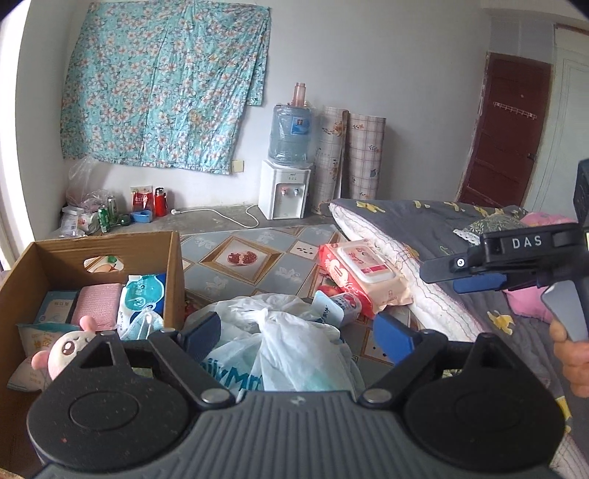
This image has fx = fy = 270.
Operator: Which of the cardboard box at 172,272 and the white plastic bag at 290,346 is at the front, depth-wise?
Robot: the white plastic bag
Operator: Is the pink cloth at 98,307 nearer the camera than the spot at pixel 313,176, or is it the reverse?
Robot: the pink cloth at 98,307
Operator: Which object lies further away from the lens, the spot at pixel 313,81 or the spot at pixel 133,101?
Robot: the spot at pixel 313,81
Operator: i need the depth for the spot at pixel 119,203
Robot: 5.3 ft
